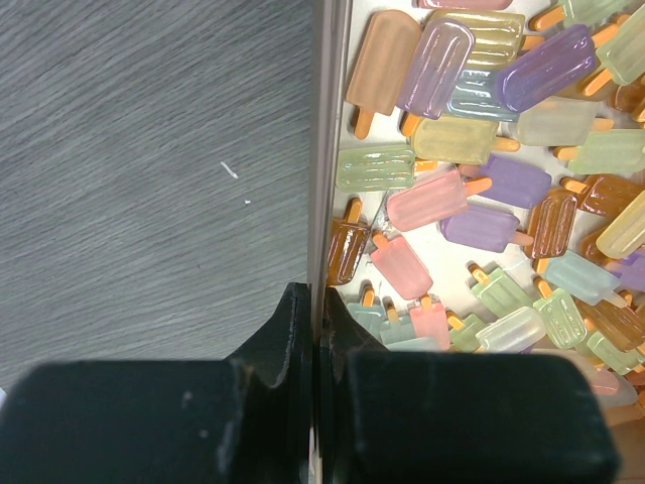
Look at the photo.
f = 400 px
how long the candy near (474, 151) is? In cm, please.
3.2 cm.
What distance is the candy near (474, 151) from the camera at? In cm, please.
15.2 cm.
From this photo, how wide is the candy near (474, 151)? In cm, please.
1.7 cm.
